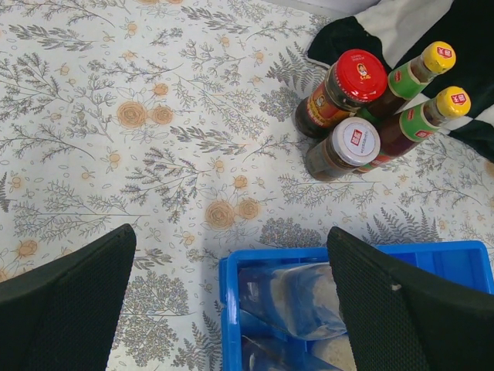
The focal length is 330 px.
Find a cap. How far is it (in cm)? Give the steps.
Location: (438, 54)
Opposite edges: (430, 44), (447, 69)
Apparent size = √((447 - 430)² + (69 - 44)²) = 30 px
Real size ≈ 3.3 cm
Distance = focal length × real size / apparent size = 330 × 3.3 / 30 = 36.3 cm
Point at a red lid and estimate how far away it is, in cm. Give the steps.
Location: (361, 77)
Opposite edges: (339, 58), (382, 93)
Apparent size = √((382 - 339)² + (93 - 58)²) = 55 px
Real size ≈ 6.5 cm
Distance = focal length × real size / apparent size = 330 × 6.5 / 55 = 39.0 cm
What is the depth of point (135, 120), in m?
0.451
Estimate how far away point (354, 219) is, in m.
0.492
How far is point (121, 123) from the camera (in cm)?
44.6
